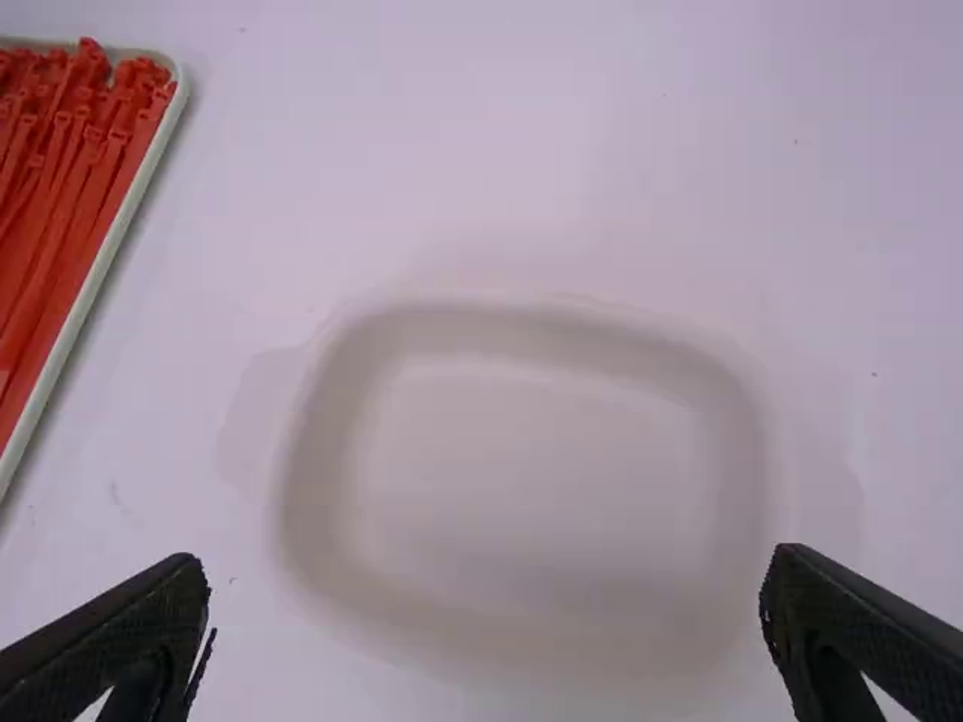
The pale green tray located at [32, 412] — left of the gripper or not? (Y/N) Y
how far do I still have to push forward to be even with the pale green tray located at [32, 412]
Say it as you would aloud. Eighteen centimetres
